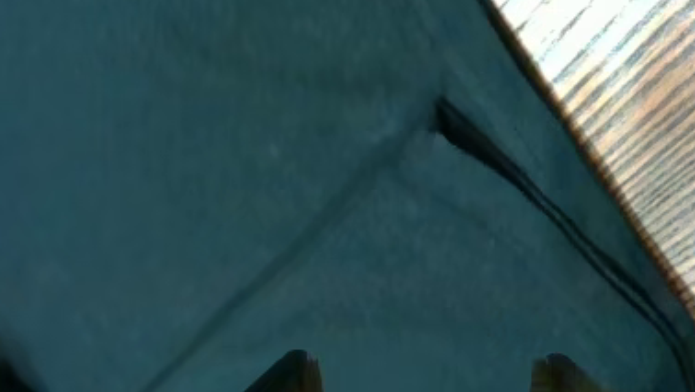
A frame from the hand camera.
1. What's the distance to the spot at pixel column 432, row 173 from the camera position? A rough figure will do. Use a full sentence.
The spot at pixel column 432, row 173 sits 19 centimetres from the camera.
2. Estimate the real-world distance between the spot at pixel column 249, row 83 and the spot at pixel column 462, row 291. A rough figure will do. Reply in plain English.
Straight-line distance, the spot at pixel column 249, row 83 to the spot at pixel column 462, row 291: 10 centimetres.
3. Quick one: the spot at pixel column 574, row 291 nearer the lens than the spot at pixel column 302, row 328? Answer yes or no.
Yes.
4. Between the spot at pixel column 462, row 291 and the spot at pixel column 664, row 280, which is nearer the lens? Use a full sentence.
For the spot at pixel column 664, row 280 versus the spot at pixel column 462, row 291, closer to the camera is the spot at pixel column 664, row 280.
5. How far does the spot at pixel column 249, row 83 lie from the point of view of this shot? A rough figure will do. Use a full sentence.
The spot at pixel column 249, row 83 is at a depth of 21 centimetres.
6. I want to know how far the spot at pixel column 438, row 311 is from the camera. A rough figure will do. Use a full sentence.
The photo places the spot at pixel column 438, row 311 at a depth of 21 centimetres.
